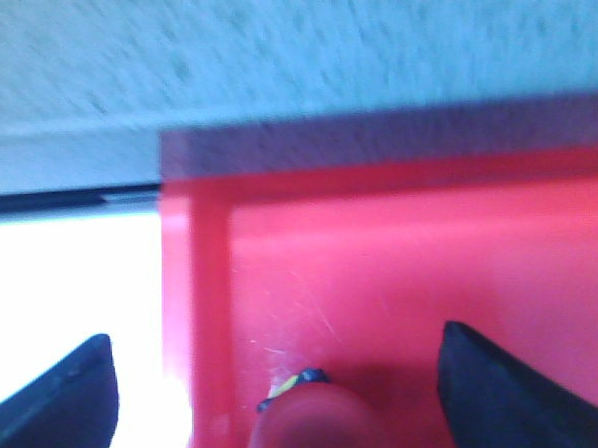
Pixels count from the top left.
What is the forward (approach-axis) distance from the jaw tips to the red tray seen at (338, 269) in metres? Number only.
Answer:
0.10
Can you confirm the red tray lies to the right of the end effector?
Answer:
yep
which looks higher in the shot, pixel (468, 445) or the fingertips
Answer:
the fingertips
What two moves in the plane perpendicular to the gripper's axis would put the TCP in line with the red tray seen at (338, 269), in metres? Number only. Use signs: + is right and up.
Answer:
(0.02, -0.02)
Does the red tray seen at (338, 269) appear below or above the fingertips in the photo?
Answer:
above
